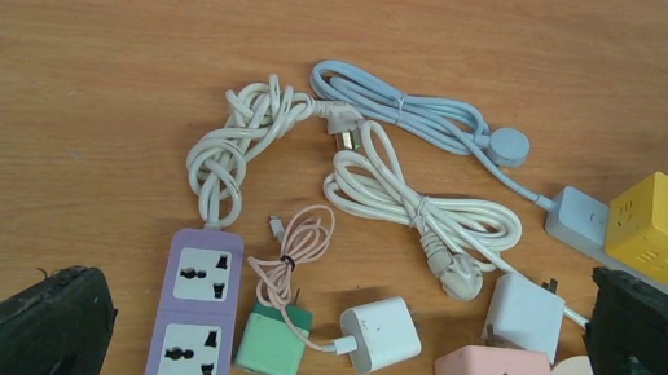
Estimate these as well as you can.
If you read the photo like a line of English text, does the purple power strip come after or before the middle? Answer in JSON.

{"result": "before"}

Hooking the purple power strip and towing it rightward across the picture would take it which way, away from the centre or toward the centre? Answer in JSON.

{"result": "toward the centre"}

